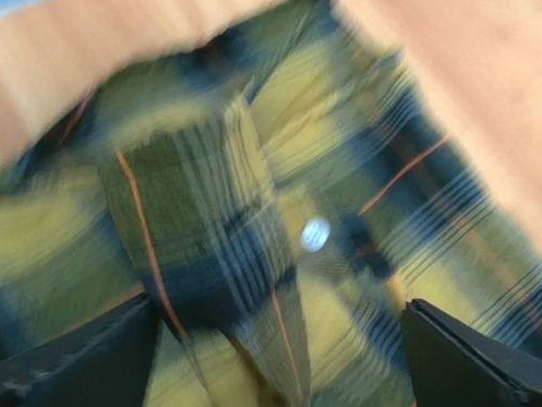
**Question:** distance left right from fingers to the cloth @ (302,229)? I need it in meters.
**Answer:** right: 0.010 meters

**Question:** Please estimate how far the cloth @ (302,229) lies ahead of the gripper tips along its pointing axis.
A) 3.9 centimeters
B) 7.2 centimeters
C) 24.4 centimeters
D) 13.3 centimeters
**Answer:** B) 7.2 centimeters

